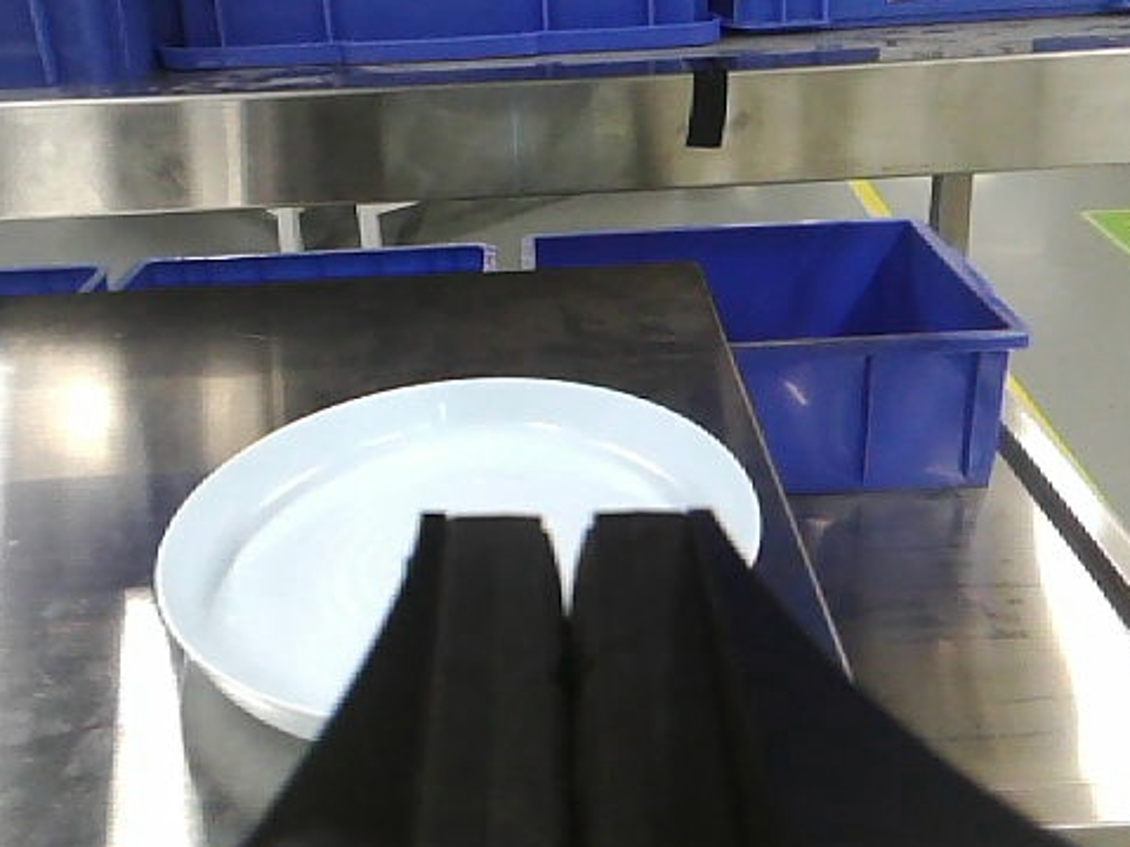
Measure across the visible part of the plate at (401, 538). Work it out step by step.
Actual size ~ 18.5 cm
Edges: (171, 631), (692, 423)
Size in pixels = sqrt((692 - 171)**2 + (631 - 423)**2) = 561 px
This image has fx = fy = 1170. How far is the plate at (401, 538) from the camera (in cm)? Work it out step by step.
Depth = focal length * actual size / size in pixels = 1170 * 18.5 / 561 = 38.6 cm
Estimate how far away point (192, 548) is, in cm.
37.2
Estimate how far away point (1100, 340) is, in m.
2.187
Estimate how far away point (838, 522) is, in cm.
115.9
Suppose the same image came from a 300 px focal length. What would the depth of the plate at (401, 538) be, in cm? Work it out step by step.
Depth = focal length * actual size / size in pixels = 300 * 18.5 / 561 = 9.9 cm
